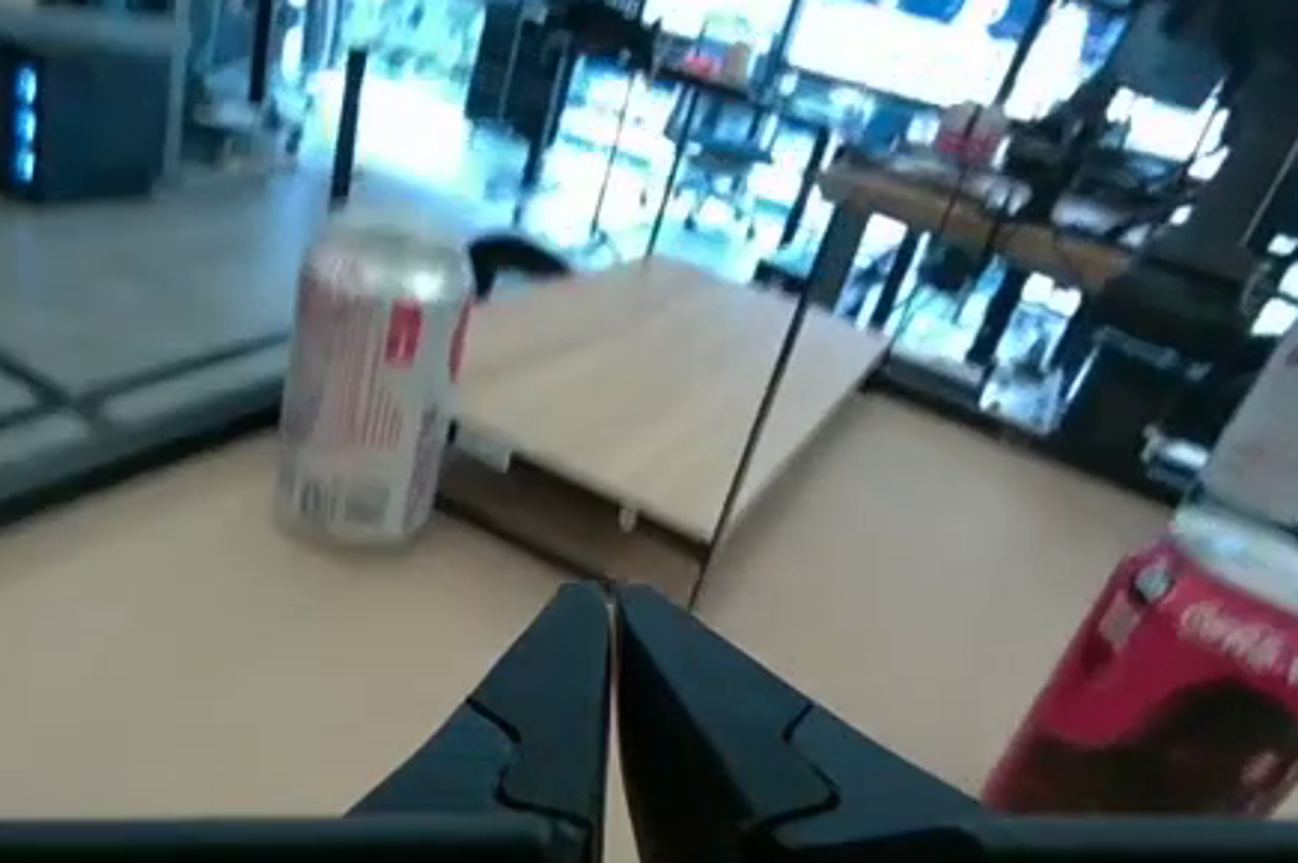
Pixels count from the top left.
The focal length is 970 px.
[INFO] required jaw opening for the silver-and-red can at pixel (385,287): 61 millimeters
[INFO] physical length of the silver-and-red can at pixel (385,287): 126 millimeters
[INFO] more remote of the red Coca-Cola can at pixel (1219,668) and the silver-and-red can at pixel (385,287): the silver-and-red can
